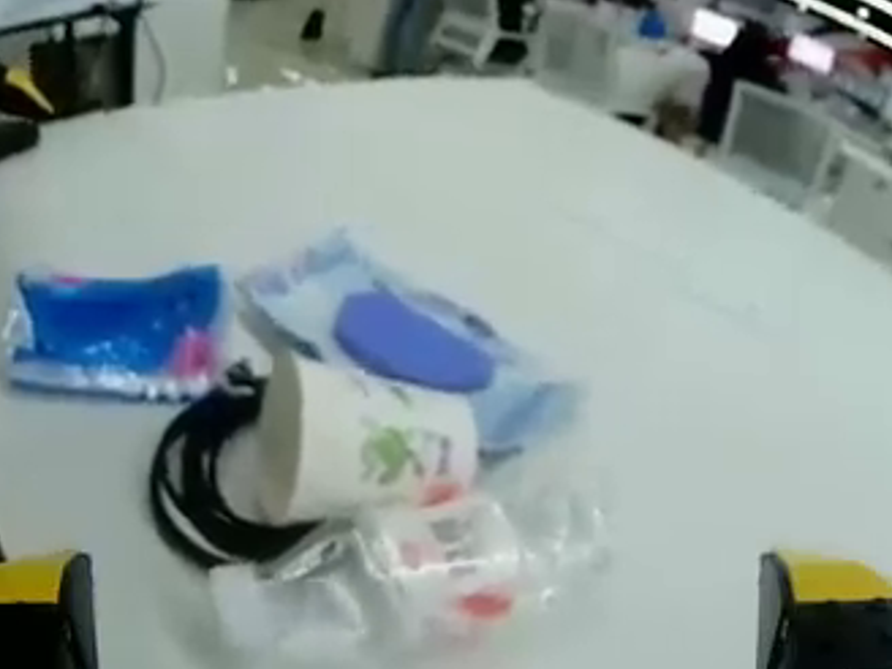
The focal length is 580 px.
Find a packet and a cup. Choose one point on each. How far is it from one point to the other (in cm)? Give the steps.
Packet: at (115, 330), depth ≈ 30.3 cm
Cup: at (363, 439), depth ≈ 21.9 cm
Gap in the image plane ≈ 15.9 cm
Depth gap = 30.3 - 21.9 = 8.4 cm
Total distance = √(gap in the image plane² + depth gap²) = √(15.9² + 8.4²) = 18.0 cm
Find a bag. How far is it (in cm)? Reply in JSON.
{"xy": [414, 341], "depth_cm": 36.4}
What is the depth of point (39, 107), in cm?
32.9
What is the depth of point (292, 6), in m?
4.79
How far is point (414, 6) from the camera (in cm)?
343.6
